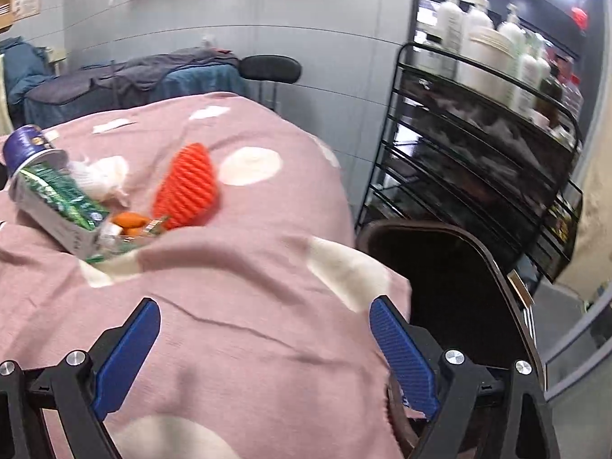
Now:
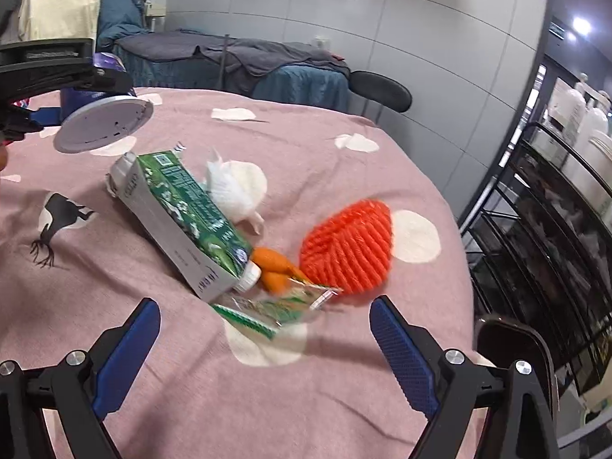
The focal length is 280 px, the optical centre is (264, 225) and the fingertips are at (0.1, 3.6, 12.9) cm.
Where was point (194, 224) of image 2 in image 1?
[59, 202]
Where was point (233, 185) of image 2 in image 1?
[94, 173]
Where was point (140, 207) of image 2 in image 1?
[28, 205]
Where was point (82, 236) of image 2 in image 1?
out of view
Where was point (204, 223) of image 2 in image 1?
[66, 200]
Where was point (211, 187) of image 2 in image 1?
[75, 177]
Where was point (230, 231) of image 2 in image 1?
[88, 202]
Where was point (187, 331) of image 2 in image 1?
[57, 273]
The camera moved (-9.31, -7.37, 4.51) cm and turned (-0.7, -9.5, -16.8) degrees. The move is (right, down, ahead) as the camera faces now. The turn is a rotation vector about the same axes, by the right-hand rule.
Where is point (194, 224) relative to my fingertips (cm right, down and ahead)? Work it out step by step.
In image 1: (59, 202)
Lens distortion: too large to triangulate
Depth by eye ≈ 19.5 cm
Right of the camera = (x - centre x) * depth / focal length = (194 - 264) * 19.5 / 280 = -4.9 cm
Down from the camera = (y - centre y) * depth / focal length = (224 - 225) * 19.5 / 280 = -0.1 cm
From the fingertips = (right, down, depth) - fingertips = (-4.9, -0.1, 19.5) - (0.1, 3.6, 12.9) = (-5.0, -3.7, 6.6) cm
Would closing now pinch that exact spot? no
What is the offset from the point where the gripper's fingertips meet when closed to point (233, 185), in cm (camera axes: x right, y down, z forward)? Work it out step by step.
In image 1: (94, 173)
Lens distortion: too large to triangulate
Depth by eye ≈ 25.3 cm
Right of the camera = (x - centre x) * depth / focal length = (233 - 264) * 25.3 / 280 = -2.8 cm
Down from the camera = (y - centre y) * depth / focal length = (185 - 225) * 25.3 / 280 = -3.6 cm
From the fingertips = (right, down, depth) - fingertips = (-2.8, -3.6, 25.3) - (0.1, 3.6, 12.9) = (-2.9, -7.2, 12.4) cm
Would closing now pinch that exact spot? no
